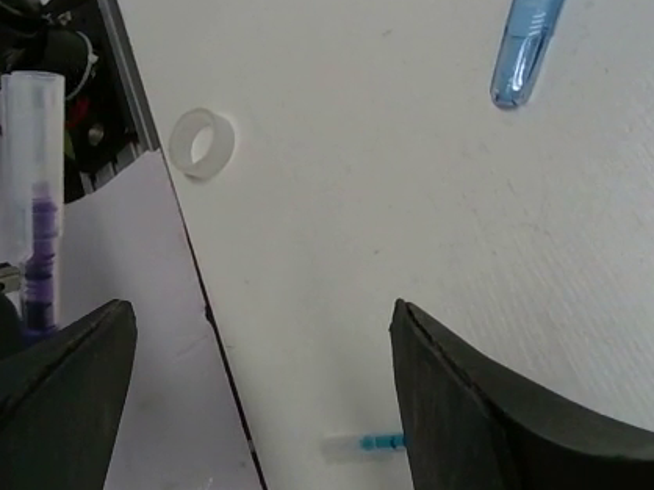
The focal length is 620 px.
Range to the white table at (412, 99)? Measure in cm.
approximately 38.7 cm
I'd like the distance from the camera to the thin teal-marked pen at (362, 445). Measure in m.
approximately 0.363 m
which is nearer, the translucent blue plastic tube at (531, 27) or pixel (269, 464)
the translucent blue plastic tube at (531, 27)
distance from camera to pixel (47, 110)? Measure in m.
approximately 0.138 m
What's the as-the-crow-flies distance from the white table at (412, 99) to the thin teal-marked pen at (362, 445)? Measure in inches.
approximately 8.4 in
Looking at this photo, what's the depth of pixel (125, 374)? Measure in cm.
approximately 13.9 cm
